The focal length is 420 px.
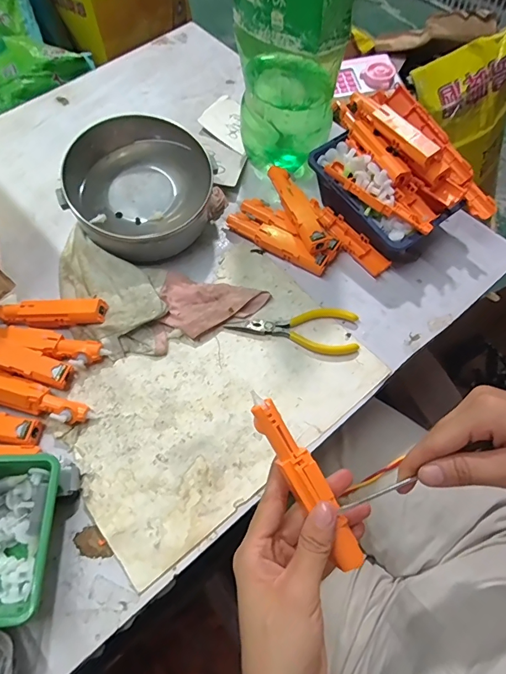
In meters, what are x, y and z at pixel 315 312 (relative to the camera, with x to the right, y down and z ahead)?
(0.062, -0.024, 0.419)

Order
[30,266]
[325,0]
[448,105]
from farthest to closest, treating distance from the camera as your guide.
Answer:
[448,105], [30,266], [325,0]

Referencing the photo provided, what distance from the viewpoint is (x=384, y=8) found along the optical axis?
1565 mm

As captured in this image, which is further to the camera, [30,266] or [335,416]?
[30,266]

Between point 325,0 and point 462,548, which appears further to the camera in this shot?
point 462,548

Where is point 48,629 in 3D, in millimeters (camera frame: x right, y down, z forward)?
(-148, 212, 305)

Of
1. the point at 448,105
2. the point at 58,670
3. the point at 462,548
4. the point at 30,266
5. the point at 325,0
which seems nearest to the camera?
the point at 58,670

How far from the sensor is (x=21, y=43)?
0.608 m

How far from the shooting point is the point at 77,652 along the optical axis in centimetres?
29.7

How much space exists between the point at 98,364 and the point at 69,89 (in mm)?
419

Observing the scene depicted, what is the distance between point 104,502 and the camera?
1.118ft

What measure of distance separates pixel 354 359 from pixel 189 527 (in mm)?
207

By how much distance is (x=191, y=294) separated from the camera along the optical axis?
0.421 m

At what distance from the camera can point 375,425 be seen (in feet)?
1.600

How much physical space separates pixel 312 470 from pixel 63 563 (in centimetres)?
21.0

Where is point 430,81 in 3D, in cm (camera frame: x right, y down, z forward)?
(21.3, -30.8, 50.6)

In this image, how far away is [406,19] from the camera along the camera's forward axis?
1547mm

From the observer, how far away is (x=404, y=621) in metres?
0.350

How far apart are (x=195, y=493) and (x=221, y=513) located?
2.7 cm

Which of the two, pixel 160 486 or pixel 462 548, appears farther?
pixel 462 548

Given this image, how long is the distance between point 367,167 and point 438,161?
0.065 metres

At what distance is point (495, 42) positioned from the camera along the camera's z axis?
0.507 m

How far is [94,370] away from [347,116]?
0.365 m
